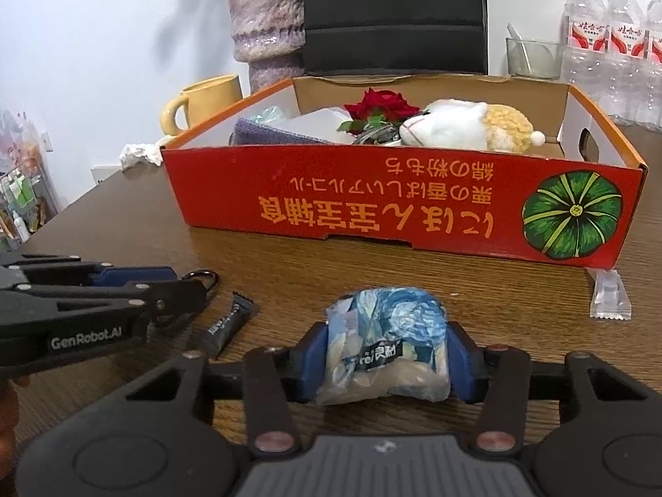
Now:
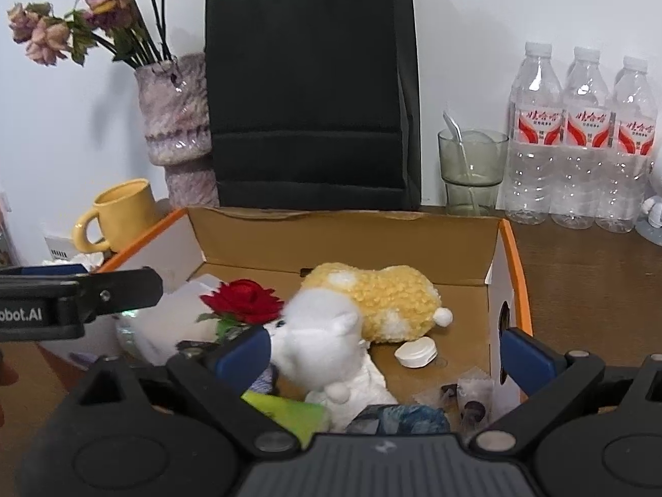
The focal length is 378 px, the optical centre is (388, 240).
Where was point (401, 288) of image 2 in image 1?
[506, 113]
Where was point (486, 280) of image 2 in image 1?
[558, 138]
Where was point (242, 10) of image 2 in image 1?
out of view
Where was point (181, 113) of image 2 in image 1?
[275, 13]
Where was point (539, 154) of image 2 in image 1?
[589, 58]
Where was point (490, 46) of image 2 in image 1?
out of view
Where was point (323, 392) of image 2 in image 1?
hidden
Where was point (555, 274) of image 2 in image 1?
hidden
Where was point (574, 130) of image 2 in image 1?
[616, 40]
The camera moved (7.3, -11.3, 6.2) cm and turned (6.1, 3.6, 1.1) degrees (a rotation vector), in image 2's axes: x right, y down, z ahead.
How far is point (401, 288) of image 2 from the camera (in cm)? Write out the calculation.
Same point in image 1: (506, 113)
Lens distortion: too large to triangulate
Depth ≈ 26.0 cm
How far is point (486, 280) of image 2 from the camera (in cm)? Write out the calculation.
Same point in image 1: (558, 138)
Lens distortion: too large to triangulate
Depth ≈ 34.1 cm
